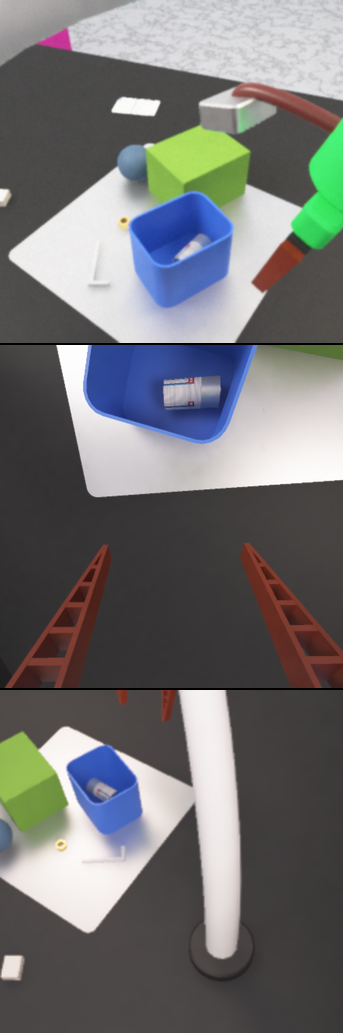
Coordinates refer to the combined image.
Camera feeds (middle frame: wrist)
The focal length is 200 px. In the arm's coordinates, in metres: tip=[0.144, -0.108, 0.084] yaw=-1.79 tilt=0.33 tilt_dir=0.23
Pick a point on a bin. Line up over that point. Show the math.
Bin: at (168, 346)
Spot straight below the gripper: (184, 504)
Offset right in the picture: about -0.017 m
Offset up in the picture: about 0.158 m
Picture right, in the arm's axes = (cos(yaw), sin(yaw)) = (cos(-1.79), sin(-1.79)) = (-0.217, -0.976)
Picture up, in the arm's axes = (-sin(yaw), cos(yaw)) = (0.976, -0.217)
Move = offset right * picture right + offset up * picture up = -0.017 * (-0.217, -0.976) + 0.158 * (0.976, -0.217) = (0.158, -0.018) m
New position = tip + move = (0.144, -0.108) + (0.158, -0.018) = (0.302, -0.126) m
Length of the move = sqrt(0.158^2 + (-0.018)^2) = 0.159 m
Lined up before moving (within 0.02 m)? 0.159 >= 0.02, so no
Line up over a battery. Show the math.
Battery: at (191, 393)
Spot straight below the gripper: (184, 504)
Offset right in the picture: about 0.007 m
Offset up in the picture: about 0.111 m
Picture right, in the arm's axes = (cos(yaw), sin(yaw)) = (cos(-1.79), sin(-1.79)) = (-0.217, -0.976)
Picture up, in the arm's axes = (-sin(yaw), cos(yaw)) = (0.976, -0.217)
Move = offset right * picture right + offset up * picture up = 0.007 * (-0.217, -0.976) + 0.111 * (0.976, -0.217) = (0.107, -0.031) m
New position = tip + move = (0.144, -0.108) + (0.107, -0.031) = (0.251, -0.139) m
Length of the move = sqrt(0.107^2 + (-0.031)^2) = 0.111 m
Lined up before moving (within 0.02 m)? 0.111 >= 0.02, so no
